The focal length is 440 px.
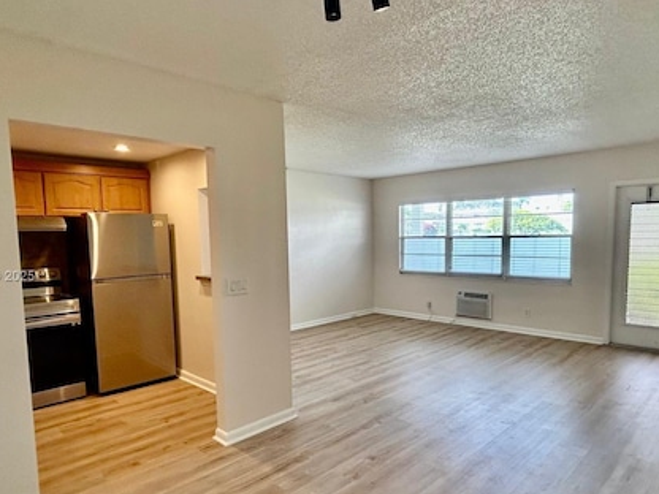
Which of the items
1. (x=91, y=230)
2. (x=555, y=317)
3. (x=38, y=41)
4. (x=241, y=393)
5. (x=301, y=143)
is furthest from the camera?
(x=555, y=317)

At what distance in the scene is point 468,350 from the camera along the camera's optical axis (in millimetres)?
5539

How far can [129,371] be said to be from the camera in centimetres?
429

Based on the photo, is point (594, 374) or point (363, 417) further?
point (594, 374)

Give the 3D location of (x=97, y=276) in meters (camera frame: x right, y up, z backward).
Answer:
(-2.15, -0.29, -4.11)

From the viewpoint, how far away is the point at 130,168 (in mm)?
4703

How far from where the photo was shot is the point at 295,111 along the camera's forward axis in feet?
12.5

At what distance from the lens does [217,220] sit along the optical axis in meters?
3.13

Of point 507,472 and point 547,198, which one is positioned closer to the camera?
point 507,472

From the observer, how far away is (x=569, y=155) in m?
5.97

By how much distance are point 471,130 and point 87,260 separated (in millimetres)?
3959

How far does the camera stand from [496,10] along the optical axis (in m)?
2.16

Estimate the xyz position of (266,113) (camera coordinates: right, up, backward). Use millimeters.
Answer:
(-468, 1001, -3412)

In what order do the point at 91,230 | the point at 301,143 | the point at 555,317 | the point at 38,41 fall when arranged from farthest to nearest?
the point at 555,317, the point at 301,143, the point at 91,230, the point at 38,41

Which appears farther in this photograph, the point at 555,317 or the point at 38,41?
the point at 555,317

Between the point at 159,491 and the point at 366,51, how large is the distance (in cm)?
288

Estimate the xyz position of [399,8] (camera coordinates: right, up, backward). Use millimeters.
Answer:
(339, 1120, -2151)

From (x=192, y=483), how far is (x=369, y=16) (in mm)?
2810

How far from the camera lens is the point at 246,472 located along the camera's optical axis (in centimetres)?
272

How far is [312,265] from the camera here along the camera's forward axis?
732 cm

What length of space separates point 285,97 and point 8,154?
184 centimetres

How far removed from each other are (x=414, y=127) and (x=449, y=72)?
147cm

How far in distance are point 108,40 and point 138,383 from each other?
324 centimetres
